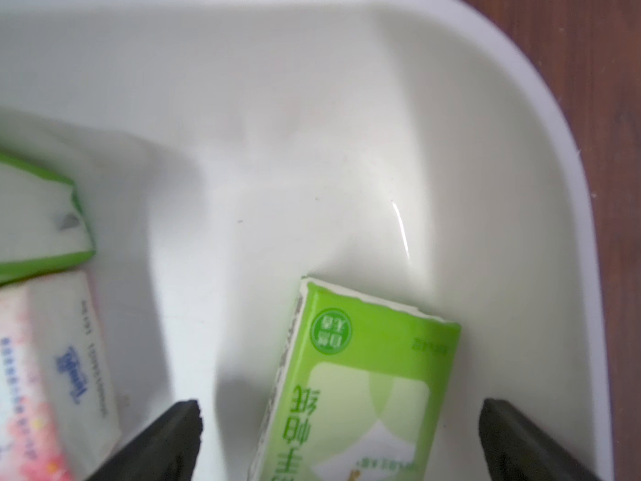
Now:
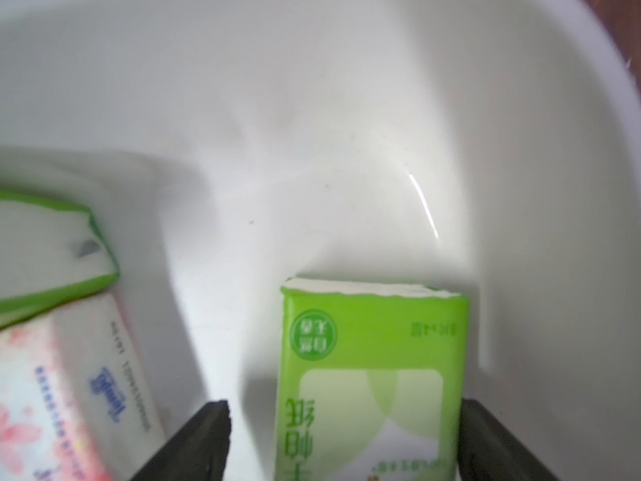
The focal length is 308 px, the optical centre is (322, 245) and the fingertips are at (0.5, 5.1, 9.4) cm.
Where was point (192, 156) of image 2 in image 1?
[191, 149]
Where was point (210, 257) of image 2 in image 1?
[193, 249]
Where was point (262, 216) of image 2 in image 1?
[250, 217]
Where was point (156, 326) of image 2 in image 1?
[128, 310]
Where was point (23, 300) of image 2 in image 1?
[4, 267]
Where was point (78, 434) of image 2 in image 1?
[37, 412]
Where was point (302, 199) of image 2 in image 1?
[291, 207]
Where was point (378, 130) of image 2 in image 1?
[368, 158]
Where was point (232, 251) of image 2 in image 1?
[216, 246]
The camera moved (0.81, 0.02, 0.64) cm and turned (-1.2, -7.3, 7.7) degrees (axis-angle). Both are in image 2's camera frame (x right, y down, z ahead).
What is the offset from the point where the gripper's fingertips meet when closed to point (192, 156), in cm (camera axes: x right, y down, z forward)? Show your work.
In image 1: (191, 149)
Lens distortion: small
Corrected for the turn = (191, 149) rotated by (1.2, 7.3, -7.7) degrees = (223, 162)
Parallax in x = 223 - 192 = 31 px
Pixels from centre = 223 - 322 = -99 px
Depth = (focal length × move right - pixels from centre × move ahead) / parallax = (308 × 0.81 - (-99) × 0.64) / 31 = (249.48 - (-63.36)) / 31 = 312.84 / 31 = 10.1 cm
Right of the camera ≈ -4.3 cm
Down from the camera ≈ -2.7 cm
From the fingertips = (right, down, depth) - fingertips = (-4.3, -2.7, 10.1) - (0.5, 5.1, 9.4) = (-4.8, -7.8, 0.7) cm
If I closed now, would that point be between the fingertips? no
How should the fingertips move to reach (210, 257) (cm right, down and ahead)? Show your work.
In image 1: (193, 249)
Lens distortion: small
Corrected for the turn = (193, 249) rotated by (1.2, 7.3, -7.7) degrees = (238, 256)
Parallax in x = 238 - 210 = 28 px
Pixels from centre = 238 - 322 = -84 px
Depth = (focal length × move right - pixels from centre × move ahead) / parallax = (308 × 0.81 - (-84) × 0.64) / 28 = (249.48 - (-53.76)) / 28 = 303.24 / 28 = 10.8 cm
Right of the camera = (x - centre x) × depth / focal length = (210 - 322) × 10.8 / 308 = -3.9 cm
Down from the camera = (y - centre y) × depth / focal length = (257 - 245) × 10.8 / 308 = 0.4 cm
From the fingertips = (right, down, depth) - fingertips = (-3.9, 0.4, 10.8) - (0.5, 5.1, 9.4) = (-4.4, -4.7, 1.4) cm
If I closed now, would that point be between the fingertips? no
